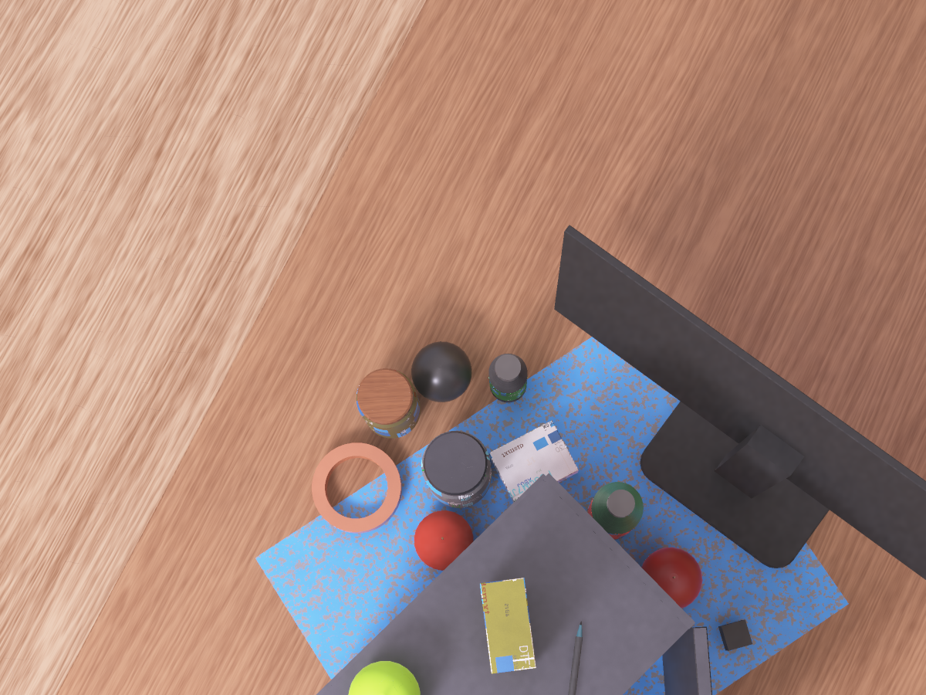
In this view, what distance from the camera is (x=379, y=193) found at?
1993 millimetres

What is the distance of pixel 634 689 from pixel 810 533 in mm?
282

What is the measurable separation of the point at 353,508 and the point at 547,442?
25.1 cm

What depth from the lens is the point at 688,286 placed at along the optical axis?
1959 mm

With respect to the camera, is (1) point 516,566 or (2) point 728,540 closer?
(1) point 516,566

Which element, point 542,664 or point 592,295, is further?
point 592,295

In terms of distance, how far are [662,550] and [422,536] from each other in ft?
0.93

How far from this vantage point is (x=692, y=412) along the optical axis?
1.92 m

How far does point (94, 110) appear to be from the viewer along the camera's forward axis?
2727 millimetres

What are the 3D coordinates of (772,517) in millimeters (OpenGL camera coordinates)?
(372, -204, -1894)

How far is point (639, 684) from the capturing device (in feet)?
6.14

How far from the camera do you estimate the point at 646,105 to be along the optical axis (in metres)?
2.00

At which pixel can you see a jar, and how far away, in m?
[457,469], 1.779 m

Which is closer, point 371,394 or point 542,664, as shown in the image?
point 542,664

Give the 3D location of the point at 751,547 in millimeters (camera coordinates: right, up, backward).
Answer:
(346, -239, -1888)

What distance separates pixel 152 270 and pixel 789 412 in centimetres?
143.8

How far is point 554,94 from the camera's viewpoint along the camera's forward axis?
201.0 cm

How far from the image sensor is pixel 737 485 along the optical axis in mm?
1884
